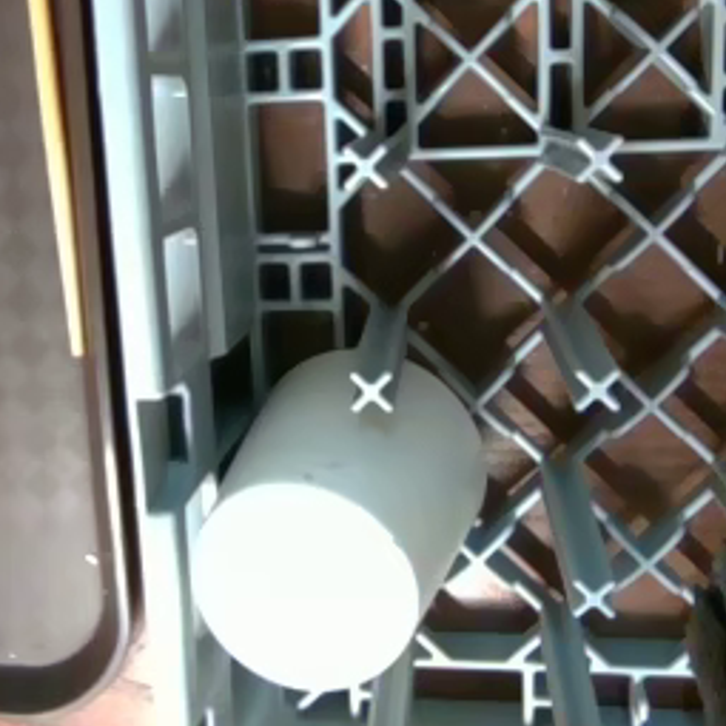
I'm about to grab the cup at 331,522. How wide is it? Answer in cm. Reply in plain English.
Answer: Width-wise, the cup at 331,522 comes in at 6.4 cm.
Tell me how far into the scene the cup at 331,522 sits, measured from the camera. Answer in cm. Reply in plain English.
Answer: The cup at 331,522 appears at a camera distance of 22.7 cm.
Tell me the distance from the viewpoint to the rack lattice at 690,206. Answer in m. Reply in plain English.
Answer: From the lens, the rack lattice at 690,206 is about 0.290 m away.
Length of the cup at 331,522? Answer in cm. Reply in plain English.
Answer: The object referred to as the cup at 331,522 is roughly 9.6 cm long.
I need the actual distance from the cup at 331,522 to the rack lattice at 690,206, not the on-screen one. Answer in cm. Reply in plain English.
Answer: The actual distance between the cup at 331,522 and the rack lattice at 690,206 is close to 15.5 cm.
